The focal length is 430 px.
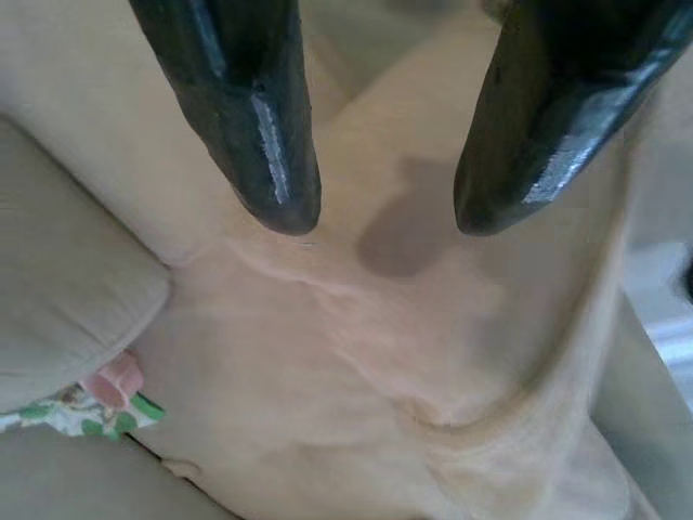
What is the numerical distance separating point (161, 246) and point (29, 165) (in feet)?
0.401

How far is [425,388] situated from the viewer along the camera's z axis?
0.528 feet

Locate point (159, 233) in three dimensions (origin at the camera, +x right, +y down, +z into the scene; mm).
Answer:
(-169, -31, 392)

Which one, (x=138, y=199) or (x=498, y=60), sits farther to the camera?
(x=138, y=199)

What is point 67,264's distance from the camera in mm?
354

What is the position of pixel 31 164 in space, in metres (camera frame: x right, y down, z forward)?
(-0.266, -0.087, 0.365)

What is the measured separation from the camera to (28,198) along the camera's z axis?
35.1 centimetres

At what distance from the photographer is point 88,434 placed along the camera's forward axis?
0.680m

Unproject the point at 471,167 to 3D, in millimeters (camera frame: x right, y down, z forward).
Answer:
(26, -21, 90)

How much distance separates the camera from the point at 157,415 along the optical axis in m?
0.599

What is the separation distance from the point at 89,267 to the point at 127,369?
20.1 centimetres

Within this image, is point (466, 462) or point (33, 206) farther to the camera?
point (33, 206)

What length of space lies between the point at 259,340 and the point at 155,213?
157 mm

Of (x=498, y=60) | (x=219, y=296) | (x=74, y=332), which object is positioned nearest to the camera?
(x=498, y=60)

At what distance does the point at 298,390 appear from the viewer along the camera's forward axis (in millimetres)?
475

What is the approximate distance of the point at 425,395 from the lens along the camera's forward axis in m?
0.164

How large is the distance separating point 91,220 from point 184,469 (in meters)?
0.508

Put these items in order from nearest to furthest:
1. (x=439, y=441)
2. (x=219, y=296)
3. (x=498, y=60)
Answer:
(x=498, y=60)
(x=439, y=441)
(x=219, y=296)

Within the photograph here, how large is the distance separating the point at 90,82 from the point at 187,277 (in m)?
0.180

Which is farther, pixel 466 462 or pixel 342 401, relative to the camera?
pixel 342 401

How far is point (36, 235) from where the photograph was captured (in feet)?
1.130

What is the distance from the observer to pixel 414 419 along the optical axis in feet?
0.556

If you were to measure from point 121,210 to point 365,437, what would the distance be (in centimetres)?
34.5
